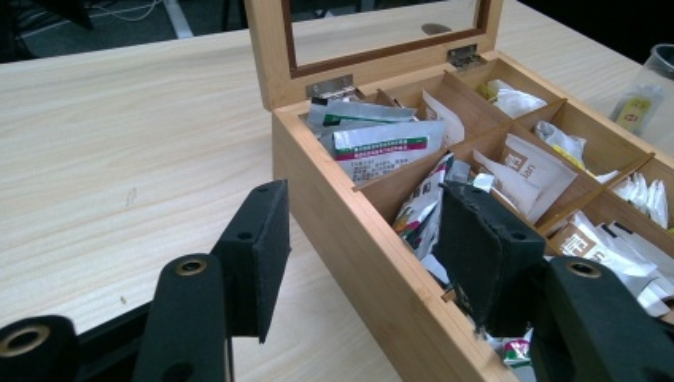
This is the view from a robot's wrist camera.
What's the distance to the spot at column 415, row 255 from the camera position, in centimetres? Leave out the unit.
17.0
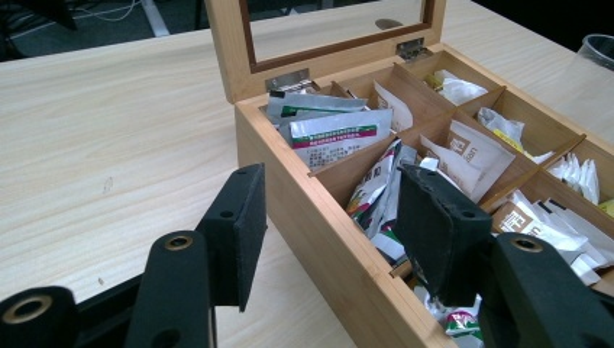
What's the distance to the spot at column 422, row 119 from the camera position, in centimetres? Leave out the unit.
26.8
